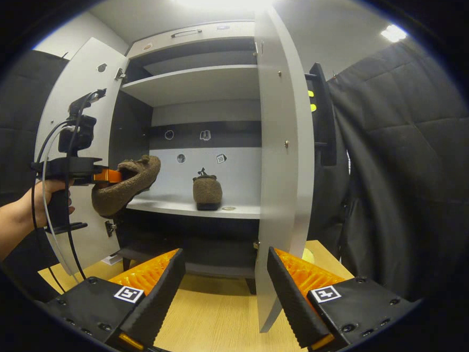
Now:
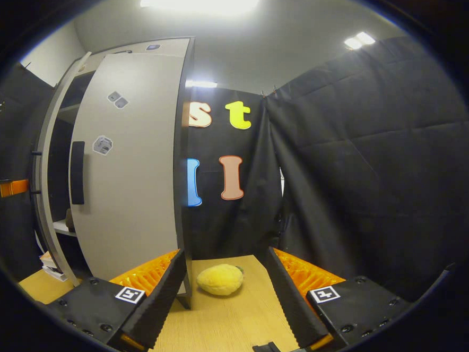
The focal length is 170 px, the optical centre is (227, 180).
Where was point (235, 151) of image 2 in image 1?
hidden
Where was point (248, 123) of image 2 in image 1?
[314, 106]
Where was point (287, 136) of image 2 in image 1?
[354, 120]
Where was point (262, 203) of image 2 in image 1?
[330, 187]
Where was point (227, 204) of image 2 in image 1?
hidden
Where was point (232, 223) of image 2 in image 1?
hidden
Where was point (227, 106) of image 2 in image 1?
hidden
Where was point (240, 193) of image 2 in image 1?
hidden
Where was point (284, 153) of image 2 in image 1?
[352, 136]
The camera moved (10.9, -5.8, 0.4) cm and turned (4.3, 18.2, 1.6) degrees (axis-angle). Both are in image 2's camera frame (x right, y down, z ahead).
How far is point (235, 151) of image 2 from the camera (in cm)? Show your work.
In image 1: hidden, so can't triangulate
Estimated depth ~ 108.1 cm
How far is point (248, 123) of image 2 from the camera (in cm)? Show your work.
In image 1: (314, 106)
Lens distortion: too large to triangulate
Estimated depth ~ 113.7 cm
